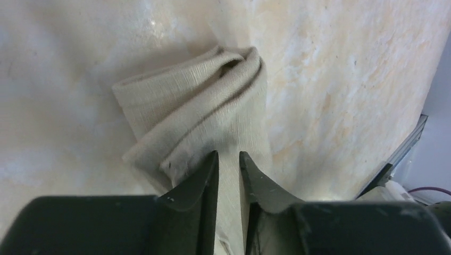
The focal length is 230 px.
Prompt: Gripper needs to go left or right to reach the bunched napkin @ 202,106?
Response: Left

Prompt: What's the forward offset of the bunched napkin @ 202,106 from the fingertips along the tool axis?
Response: About 0.010 m

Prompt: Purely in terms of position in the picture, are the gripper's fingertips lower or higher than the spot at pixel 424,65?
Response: Lower

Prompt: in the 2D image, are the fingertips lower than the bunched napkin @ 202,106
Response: Yes

